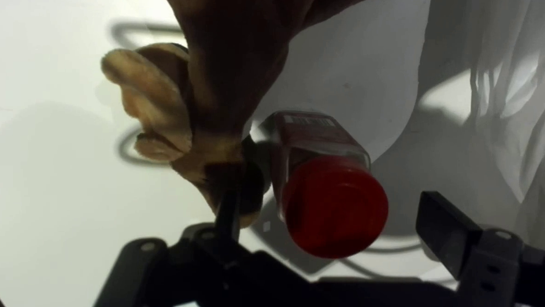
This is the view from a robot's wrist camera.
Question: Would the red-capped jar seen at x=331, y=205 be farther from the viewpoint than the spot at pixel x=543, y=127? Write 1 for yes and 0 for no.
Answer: 0

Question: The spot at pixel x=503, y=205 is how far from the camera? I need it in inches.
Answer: 10.8 inches or so.

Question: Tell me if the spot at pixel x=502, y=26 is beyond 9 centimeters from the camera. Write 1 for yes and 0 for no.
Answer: 1

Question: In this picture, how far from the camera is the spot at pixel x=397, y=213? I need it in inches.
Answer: It's about 10.7 inches away.

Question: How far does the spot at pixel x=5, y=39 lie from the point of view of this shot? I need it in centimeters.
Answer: It's about 20.8 centimeters away.

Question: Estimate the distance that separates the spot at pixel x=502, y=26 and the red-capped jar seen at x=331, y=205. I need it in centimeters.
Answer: They're about 15.4 centimeters apart.

